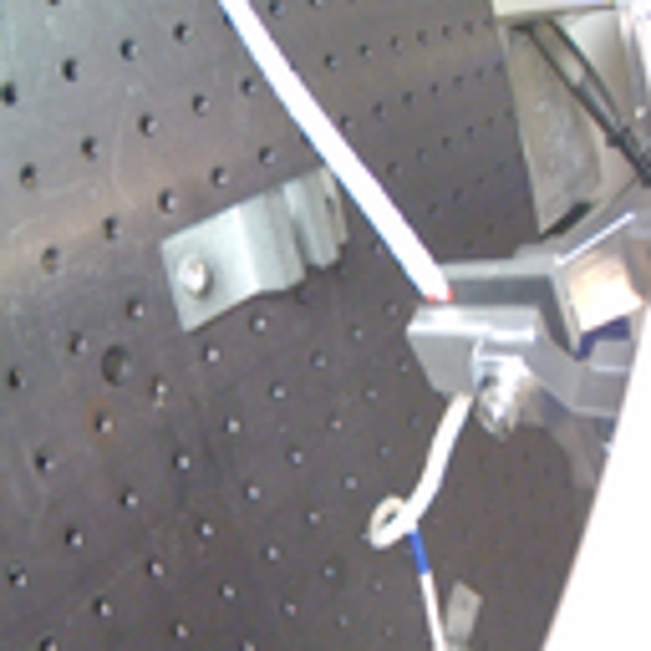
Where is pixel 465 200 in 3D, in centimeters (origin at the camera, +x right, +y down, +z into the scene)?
(8.5, -5.4, 30.2)

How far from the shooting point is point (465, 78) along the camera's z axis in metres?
0.304

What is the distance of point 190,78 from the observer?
202 millimetres

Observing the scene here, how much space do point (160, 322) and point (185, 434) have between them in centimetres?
3.4

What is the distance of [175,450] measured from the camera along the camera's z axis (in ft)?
0.656

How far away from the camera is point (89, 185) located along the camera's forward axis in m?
0.179

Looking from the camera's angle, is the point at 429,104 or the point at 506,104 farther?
the point at 506,104

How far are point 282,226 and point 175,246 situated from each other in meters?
0.041

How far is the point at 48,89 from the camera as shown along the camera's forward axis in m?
0.169

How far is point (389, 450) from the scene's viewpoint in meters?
0.267

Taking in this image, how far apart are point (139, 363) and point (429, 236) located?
163mm

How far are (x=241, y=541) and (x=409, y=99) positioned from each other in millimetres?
190

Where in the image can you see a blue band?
[419, 556]

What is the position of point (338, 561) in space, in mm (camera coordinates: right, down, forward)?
(8, 86, 248)

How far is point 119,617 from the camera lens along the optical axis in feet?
0.606

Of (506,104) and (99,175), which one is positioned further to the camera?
(506,104)

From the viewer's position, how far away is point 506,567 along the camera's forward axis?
333 mm

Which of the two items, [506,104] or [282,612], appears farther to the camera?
[506,104]
